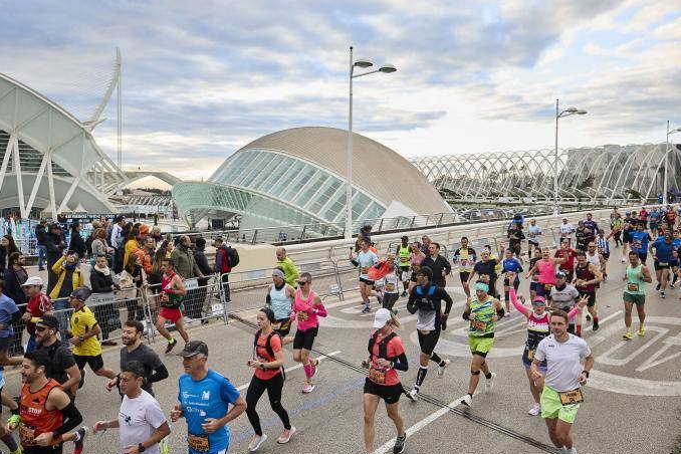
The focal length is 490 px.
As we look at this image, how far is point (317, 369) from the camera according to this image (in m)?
7.85

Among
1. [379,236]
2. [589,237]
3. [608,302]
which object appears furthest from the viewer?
[379,236]

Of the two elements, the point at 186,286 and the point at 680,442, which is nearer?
the point at 680,442

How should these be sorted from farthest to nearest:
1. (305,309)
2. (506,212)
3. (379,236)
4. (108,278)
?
(506,212) > (379,236) > (108,278) > (305,309)

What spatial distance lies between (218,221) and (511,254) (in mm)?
31002

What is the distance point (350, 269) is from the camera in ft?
55.3

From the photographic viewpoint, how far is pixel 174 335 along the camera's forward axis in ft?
31.6

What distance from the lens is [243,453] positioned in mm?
5298

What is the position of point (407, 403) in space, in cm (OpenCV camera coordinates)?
(89, 235, 659)

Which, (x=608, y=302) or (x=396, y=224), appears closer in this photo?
(x=608, y=302)

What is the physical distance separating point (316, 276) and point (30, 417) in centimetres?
1108

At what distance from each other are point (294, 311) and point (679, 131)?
1704 inches

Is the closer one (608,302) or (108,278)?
(108,278)

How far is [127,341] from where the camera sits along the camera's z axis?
4853 mm

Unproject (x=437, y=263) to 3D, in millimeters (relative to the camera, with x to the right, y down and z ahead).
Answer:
(1877, 710, 9577)

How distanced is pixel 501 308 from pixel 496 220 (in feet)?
82.3

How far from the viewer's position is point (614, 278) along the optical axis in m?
15.7

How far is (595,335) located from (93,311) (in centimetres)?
940

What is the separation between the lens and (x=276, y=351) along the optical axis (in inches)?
206

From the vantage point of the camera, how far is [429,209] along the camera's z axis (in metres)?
35.5

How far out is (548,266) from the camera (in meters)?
10.2

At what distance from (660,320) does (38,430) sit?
11492 mm

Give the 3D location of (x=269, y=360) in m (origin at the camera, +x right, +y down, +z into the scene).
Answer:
(-0.75, 1.42, 5.25)
